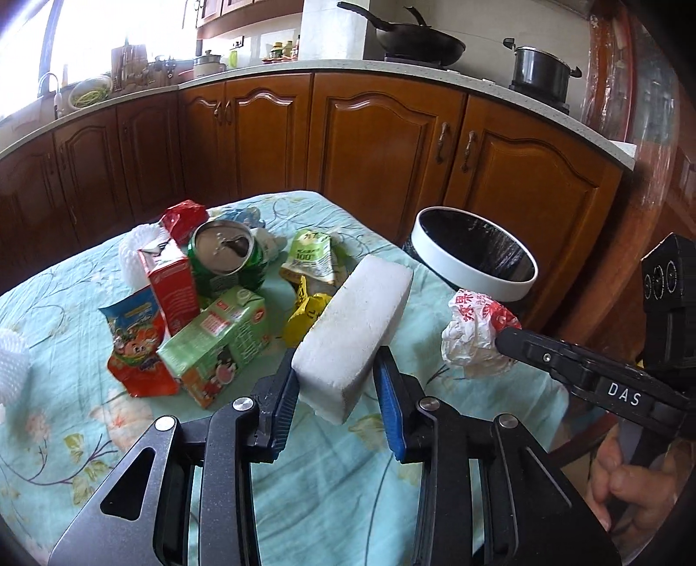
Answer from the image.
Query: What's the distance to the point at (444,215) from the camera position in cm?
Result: It's roughly 40.4 centimetres from the lens.
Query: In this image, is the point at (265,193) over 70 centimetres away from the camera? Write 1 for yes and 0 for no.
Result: 1
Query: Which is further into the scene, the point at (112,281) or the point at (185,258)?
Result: That's the point at (112,281).
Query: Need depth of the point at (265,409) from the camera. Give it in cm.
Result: Looks like 7.5 centimetres.
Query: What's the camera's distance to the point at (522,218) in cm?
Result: It's about 54.1 centimetres away.
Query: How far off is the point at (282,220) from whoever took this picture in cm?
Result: I'd estimate 37.5 centimetres.
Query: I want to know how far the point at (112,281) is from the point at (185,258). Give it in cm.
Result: approx 19.3 centimetres
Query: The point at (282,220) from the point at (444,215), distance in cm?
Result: I'd say 25.9 centimetres.
